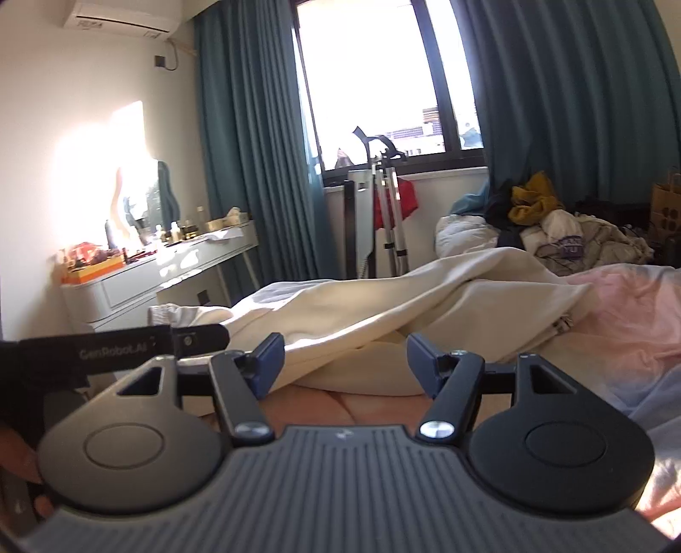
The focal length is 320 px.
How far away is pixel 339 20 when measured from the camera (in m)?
1.630

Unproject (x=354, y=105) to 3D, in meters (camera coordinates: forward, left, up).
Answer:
(1.786, -0.046, 0.986)

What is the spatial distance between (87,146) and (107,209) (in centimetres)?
38.0

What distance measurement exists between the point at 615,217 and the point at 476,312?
131.2 centimetres

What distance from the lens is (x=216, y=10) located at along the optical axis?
1.666m

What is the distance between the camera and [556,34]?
103.8 cm

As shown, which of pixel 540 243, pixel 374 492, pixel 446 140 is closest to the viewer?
pixel 374 492

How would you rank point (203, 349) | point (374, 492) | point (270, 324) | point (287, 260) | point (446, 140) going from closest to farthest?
point (374, 492) → point (203, 349) → point (270, 324) → point (446, 140) → point (287, 260)

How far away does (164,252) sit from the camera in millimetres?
1319

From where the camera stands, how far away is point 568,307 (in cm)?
42.6

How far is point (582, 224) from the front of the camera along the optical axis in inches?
37.21

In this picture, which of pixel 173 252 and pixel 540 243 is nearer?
pixel 540 243

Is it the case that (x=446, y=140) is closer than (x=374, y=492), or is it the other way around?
(x=374, y=492)

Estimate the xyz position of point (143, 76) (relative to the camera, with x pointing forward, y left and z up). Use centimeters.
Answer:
(144.9, 129.7, 120.3)

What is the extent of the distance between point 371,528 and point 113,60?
7.297ft

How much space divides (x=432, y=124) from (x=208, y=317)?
1.622m

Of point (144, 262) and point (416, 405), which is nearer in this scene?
point (416, 405)

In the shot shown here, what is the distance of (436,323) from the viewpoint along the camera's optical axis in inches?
17.13

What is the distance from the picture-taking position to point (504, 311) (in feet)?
1.413

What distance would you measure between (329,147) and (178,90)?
3.848 ft

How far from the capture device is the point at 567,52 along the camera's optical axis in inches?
41.65

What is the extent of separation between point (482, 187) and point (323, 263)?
3.325 ft

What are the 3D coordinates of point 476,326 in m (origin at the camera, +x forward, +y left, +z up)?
(0.422, -0.186, -0.087)
